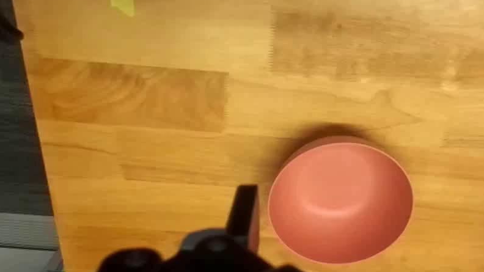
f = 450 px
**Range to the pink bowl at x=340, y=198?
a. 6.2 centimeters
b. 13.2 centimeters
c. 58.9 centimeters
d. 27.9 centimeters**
c. 58.9 centimeters

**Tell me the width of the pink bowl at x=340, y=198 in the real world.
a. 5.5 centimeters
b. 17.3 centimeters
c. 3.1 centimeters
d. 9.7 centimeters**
b. 17.3 centimeters

